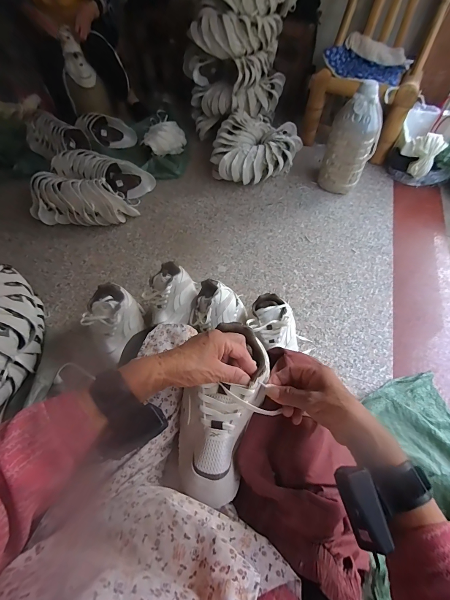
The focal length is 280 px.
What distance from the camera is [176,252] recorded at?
1155 mm

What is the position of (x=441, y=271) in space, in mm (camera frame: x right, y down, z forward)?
(861, -113, 1121)

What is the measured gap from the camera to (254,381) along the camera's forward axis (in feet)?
1.247

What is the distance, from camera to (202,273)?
107.9 cm

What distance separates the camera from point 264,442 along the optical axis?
37.9 cm

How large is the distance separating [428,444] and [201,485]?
0.722m

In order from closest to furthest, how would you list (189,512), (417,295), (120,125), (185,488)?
(189,512), (185,488), (417,295), (120,125)

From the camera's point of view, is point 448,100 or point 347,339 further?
point 448,100

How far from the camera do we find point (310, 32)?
1.535 meters

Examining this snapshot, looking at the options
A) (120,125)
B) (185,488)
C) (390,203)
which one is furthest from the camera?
(120,125)

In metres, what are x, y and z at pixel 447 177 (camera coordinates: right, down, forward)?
(1.073, -0.591, 1.361)

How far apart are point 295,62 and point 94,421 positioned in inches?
80.87

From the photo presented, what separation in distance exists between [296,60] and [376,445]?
2.019 metres

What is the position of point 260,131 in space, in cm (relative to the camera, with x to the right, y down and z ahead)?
(18.7, -89.0, 149.4)

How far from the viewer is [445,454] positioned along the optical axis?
2.425 ft

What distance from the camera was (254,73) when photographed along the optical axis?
143.6cm

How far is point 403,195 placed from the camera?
4.601ft

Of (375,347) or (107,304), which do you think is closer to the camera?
(107,304)

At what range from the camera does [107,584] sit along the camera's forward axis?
0.198 m

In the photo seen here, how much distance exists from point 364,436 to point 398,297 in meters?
0.952

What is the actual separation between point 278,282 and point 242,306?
256 millimetres

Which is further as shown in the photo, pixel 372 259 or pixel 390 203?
pixel 390 203

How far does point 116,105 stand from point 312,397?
6.566 ft
